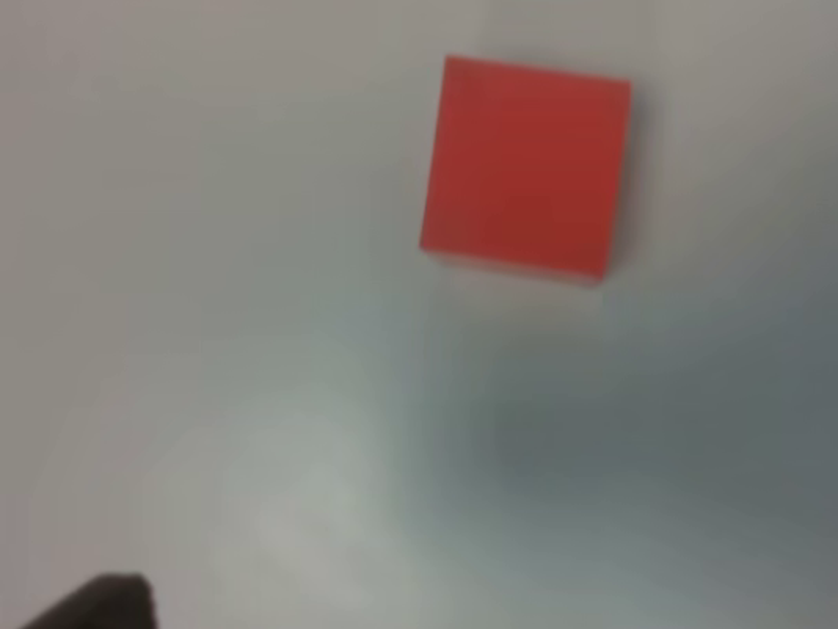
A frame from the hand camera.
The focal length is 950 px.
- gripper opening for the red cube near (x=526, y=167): 0.038 meters
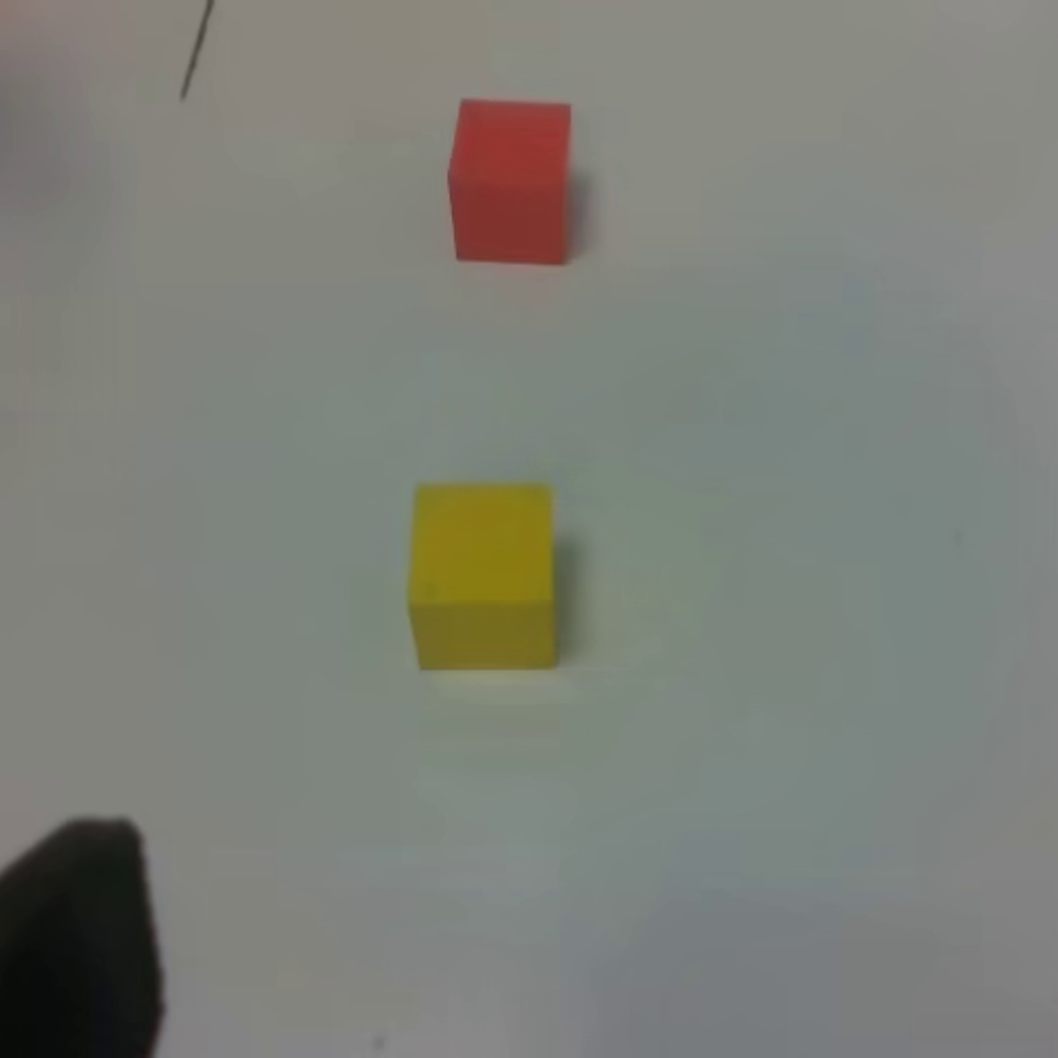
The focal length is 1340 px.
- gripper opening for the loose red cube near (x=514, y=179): 0.041 meters
